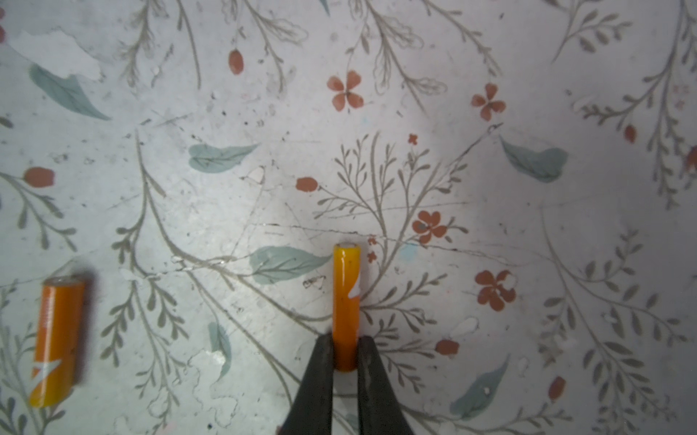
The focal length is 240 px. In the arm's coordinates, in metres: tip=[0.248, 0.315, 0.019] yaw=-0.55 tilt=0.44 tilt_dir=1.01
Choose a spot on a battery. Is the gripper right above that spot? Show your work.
Battery: pixel (346, 293)
Spot straight below the gripper: (343, 350)
Gap right in the picture: about 0.001 m
Gap up in the picture: about 0.023 m
Picture right, in the arm's axes = (cos(yaw), sin(yaw)) = (cos(-0.55), sin(-0.55)) = (0.853, -0.523)
Picture up, in the arm's axes = (-sin(yaw), cos(yaw)) = (0.523, 0.853)
Move = gap right * picture right + gap up * picture up = 0.001 * (0.853, -0.523) + 0.023 * (0.523, 0.853) = (0.013, 0.019) m
Goal = tip + move = (0.248, 0.315) + (0.013, 0.019) = (0.261, 0.334) m
Distance to move = sqrt(0.013^2 + 0.019^2) = 0.023 m
Lined up (within 0.02 m)? 0.023 >= 0.02, so no
